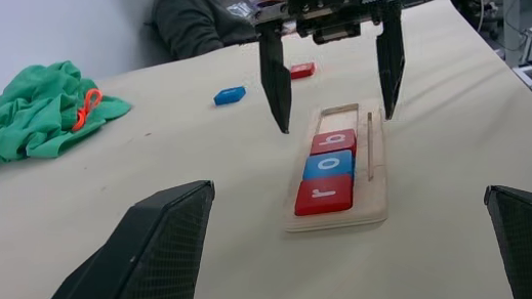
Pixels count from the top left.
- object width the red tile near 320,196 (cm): 3
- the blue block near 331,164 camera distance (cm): 25
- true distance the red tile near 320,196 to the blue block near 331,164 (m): 0.03
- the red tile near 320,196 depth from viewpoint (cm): 22
